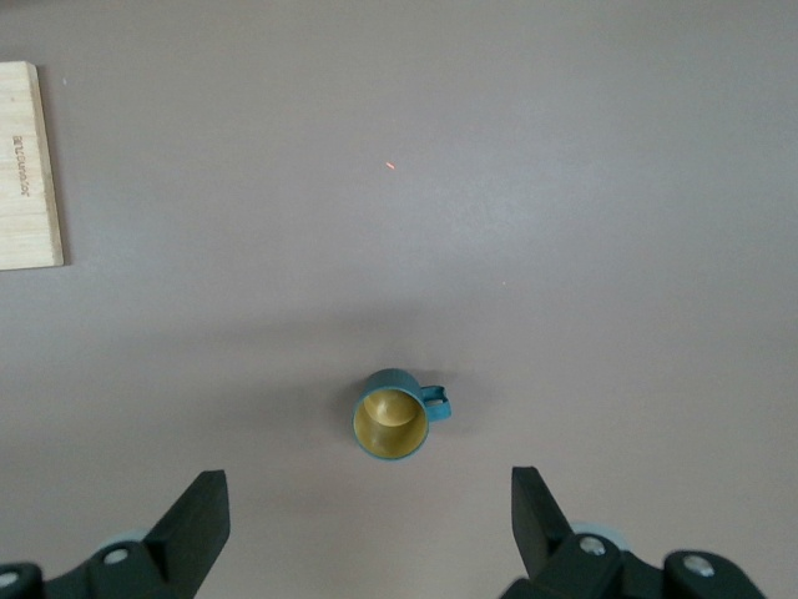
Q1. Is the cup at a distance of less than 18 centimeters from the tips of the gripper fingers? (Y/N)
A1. N.

